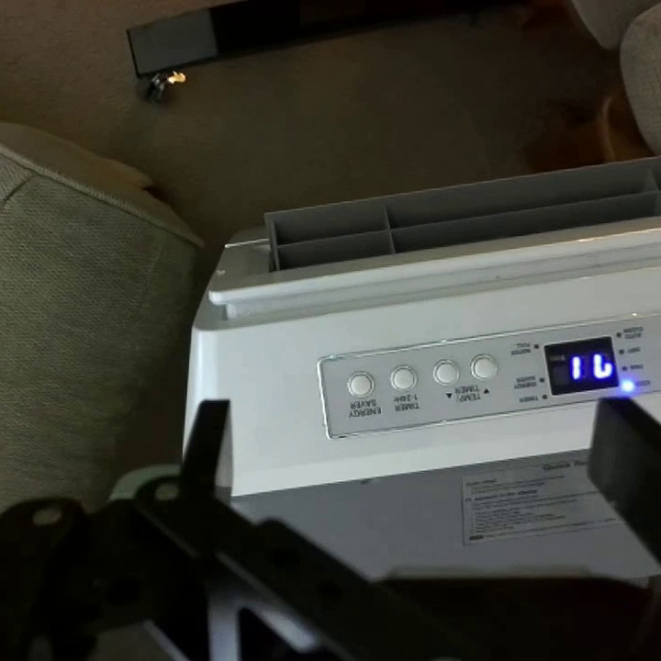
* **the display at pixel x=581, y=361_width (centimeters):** 3.9
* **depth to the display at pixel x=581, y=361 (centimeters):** 39.4
